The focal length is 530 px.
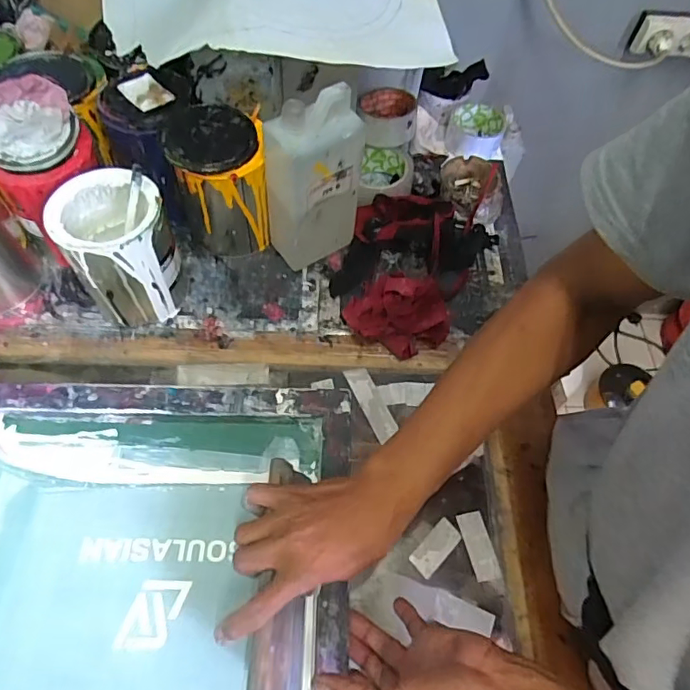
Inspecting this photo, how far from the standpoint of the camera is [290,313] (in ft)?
2.074

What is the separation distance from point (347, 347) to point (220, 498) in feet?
0.702

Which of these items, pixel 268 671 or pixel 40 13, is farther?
pixel 40 13

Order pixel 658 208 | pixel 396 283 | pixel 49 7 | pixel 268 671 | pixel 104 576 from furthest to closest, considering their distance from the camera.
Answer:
pixel 49 7, pixel 396 283, pixel 104 576, pixel 268 671, pixel 658 208

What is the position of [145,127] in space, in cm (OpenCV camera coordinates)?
(-21.7, -23.8, 56.3)

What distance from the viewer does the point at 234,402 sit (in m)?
0.540

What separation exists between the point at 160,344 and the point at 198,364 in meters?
0.049

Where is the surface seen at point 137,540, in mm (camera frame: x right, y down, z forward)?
(-194, 181, 506)

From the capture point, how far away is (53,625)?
0.472 meters

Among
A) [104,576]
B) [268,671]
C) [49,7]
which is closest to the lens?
[268,671]

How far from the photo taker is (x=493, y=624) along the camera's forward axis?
1.615 ft

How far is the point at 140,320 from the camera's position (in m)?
0.613

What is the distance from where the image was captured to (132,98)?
1.889 ft

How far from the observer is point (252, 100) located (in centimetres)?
57.3

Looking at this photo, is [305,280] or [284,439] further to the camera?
[305,280]

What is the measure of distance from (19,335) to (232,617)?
40.2 centimetres

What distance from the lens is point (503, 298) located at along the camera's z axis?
661mm

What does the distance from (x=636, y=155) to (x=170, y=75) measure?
1.596 ft

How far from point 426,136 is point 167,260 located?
44.5 centimetres

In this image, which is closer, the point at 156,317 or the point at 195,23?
the point at 195,23

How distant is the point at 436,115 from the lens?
2.624 feet

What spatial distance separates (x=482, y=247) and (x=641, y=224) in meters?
0.380

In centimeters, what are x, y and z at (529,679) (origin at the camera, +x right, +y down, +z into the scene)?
(12.1, 21.8, 35.8)
